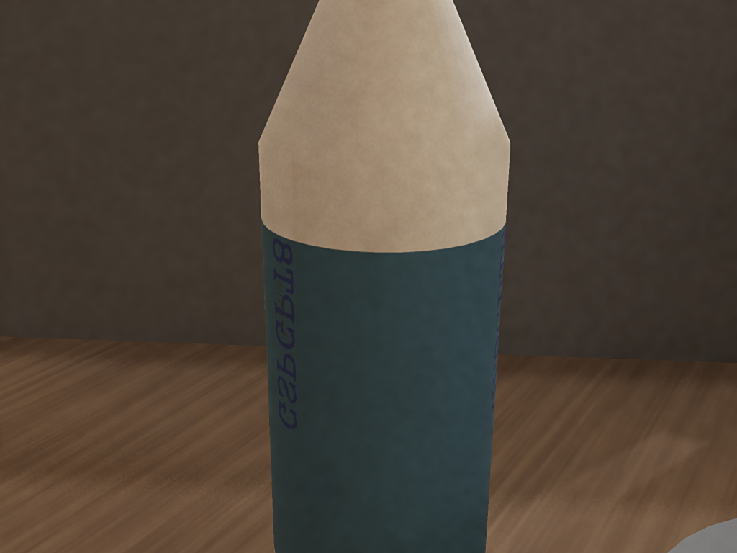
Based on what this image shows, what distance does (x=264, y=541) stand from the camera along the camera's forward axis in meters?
0.27

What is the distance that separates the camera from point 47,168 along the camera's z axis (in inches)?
15.14

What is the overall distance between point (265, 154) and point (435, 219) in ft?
0.14

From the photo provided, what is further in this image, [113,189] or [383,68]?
[113,189]

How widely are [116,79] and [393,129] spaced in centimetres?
22.9

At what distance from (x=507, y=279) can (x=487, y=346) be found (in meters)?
0.18

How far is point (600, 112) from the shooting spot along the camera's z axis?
358mm

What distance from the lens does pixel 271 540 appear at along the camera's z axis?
0.27m

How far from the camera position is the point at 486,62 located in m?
0.35

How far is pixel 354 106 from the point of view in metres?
0.18

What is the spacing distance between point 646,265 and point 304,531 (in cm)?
22.6

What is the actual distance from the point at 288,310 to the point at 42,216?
9.33 inches

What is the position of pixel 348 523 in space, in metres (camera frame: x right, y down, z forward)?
(-0.005, 0.061, 0.209)

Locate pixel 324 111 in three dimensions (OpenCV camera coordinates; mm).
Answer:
(-9, -35, 182)

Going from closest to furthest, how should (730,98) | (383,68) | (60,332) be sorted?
1. (383,68)
2. (730,98)
3. (60,332)

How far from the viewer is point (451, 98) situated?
18.3cm

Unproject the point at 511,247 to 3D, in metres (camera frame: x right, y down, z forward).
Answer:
(0.064, -0.013, 0.381)

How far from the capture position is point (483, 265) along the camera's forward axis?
0.20 meters

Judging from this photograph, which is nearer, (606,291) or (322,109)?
(322,109)

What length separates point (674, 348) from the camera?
1.285 ft

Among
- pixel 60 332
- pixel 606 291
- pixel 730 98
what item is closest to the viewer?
pixel 730 98

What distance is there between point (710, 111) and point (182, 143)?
0.745 ft
